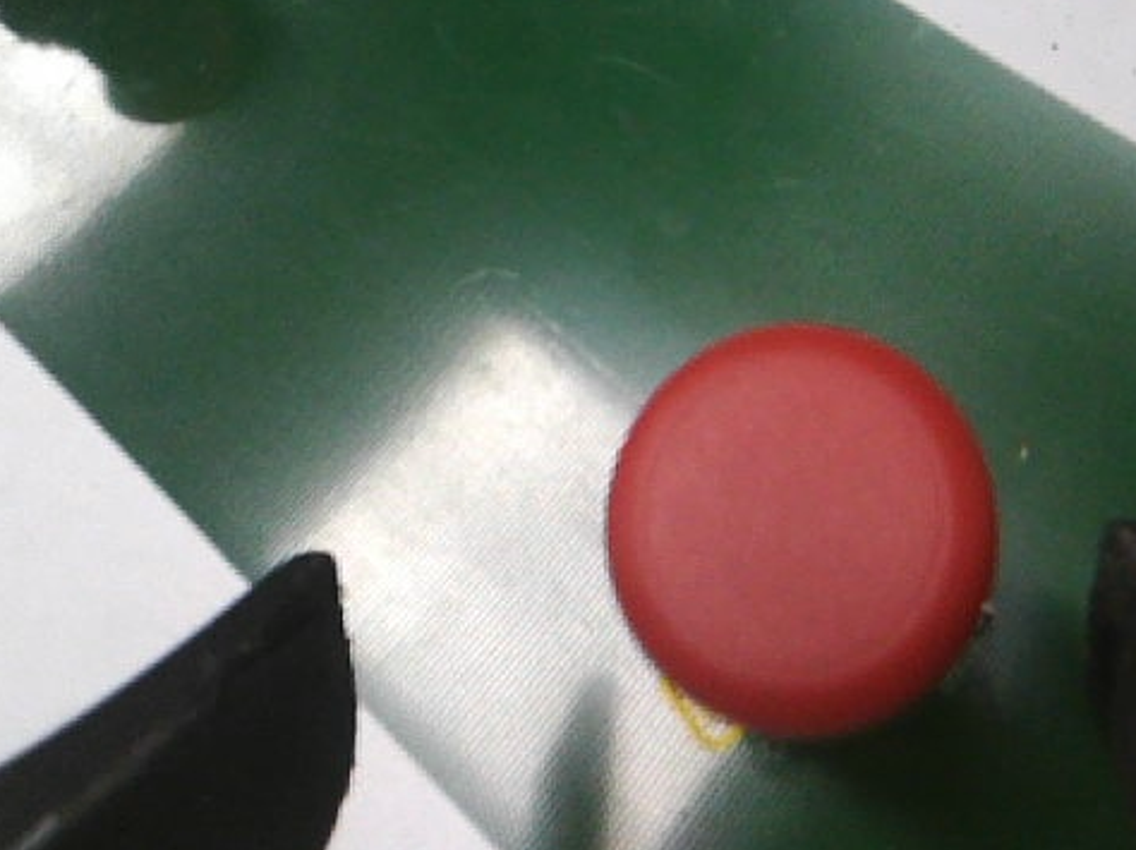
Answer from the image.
Q: Hey, how wide's the red button at 801,511? I need it in meters. Return JSON.
A: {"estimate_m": 0.031}
Q: How far from the camera would you say the red button at 801,511 is? I need it in meters. Return JSON.
A: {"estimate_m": 0.093}
